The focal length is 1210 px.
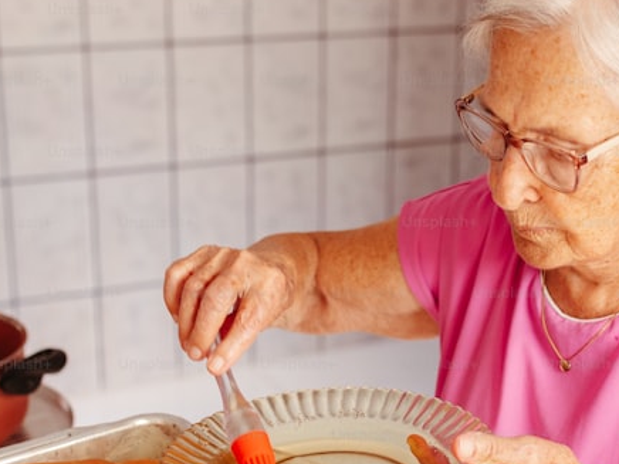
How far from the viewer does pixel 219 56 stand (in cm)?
325

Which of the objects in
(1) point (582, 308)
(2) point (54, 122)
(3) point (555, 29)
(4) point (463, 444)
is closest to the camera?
(4) point (463, 444)

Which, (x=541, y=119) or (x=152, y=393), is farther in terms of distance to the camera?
(x=152, y=393)

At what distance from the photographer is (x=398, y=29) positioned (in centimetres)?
342

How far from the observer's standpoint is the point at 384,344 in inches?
143

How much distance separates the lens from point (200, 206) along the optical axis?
3.33 meters

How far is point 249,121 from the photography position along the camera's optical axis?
3.32 m

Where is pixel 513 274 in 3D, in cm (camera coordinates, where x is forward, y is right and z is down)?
(124, 21, 4)

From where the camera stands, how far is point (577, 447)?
112 centimetres

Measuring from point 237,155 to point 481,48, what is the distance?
228cm

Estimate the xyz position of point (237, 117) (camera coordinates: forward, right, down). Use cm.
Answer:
(331, -19, -31)

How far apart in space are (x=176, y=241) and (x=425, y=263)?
207 centimetres

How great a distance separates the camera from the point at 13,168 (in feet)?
10.3

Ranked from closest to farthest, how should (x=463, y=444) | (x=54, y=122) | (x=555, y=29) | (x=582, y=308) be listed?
1. (x=463, y=444)
2. (x=555, y=29)
3. (x=582, y=308)
4. (x=54, y=122)

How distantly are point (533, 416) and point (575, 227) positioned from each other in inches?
9.5

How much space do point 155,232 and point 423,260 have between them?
2051mm

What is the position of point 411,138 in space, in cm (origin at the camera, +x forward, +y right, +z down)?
(352, 30, -27)

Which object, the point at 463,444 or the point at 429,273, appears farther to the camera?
the point at 429,273

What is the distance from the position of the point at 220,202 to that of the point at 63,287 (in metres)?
0.47

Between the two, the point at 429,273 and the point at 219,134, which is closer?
the point at 429,273

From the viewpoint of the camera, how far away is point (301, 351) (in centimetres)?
355

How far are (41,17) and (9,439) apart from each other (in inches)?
77.9

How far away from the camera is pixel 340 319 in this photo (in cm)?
137
